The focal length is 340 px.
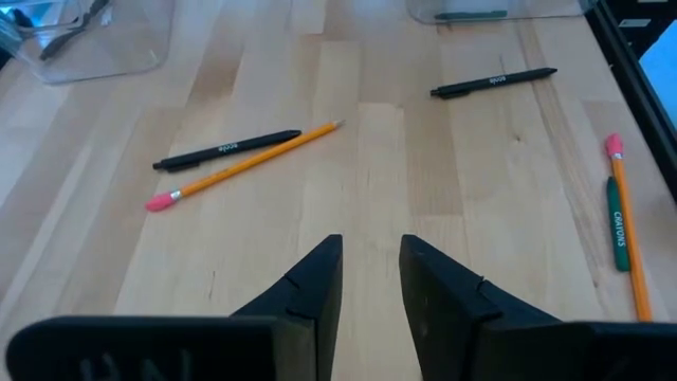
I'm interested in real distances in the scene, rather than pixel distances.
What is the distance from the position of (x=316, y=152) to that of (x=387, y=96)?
0.338ft

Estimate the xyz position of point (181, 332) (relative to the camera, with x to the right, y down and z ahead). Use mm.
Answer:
(-16, 14, 35)

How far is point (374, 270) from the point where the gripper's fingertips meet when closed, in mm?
173

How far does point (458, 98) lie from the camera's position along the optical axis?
364 millimetres

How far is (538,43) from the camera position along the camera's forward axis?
0.404 metres

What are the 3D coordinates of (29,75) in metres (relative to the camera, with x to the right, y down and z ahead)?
(-0.370, -0.140, 0.401)

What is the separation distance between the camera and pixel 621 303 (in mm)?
257

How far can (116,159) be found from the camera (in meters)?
0.339

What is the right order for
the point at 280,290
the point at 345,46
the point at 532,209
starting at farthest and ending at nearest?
the point at 345,46, the point at 532,209, the point at 280,290

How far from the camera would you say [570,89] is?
1.202ft

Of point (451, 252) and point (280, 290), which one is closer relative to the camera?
point (280, 290)

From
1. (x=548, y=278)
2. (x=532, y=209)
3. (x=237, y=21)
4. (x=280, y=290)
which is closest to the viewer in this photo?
(x=280, y=290)

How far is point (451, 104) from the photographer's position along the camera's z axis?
360mm

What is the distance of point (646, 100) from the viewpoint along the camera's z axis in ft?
1.160

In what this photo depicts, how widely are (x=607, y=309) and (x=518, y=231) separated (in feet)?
0.270

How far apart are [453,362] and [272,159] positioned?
28.8 centimetres

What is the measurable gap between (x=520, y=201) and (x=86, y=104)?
46.2 cm

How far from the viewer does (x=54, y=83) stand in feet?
1.295

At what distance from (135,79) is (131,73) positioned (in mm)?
14

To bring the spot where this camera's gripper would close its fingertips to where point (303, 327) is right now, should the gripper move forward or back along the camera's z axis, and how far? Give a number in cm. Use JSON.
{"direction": "back", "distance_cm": 5.7}

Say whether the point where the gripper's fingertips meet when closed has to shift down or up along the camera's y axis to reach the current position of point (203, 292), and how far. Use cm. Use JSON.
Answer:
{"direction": "down", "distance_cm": 6.0}

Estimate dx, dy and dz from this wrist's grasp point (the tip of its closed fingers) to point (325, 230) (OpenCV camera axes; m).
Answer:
(-0.024, 0.012, 0.185)

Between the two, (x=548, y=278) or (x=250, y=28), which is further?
(x=250, y=28)

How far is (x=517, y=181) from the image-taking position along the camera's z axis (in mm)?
312

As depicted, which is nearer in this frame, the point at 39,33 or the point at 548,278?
the point at 548,278

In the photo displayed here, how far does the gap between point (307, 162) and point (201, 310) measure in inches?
6.17

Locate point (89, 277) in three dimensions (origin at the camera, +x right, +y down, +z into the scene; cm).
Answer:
(-20.9, 7.0, 28.0)
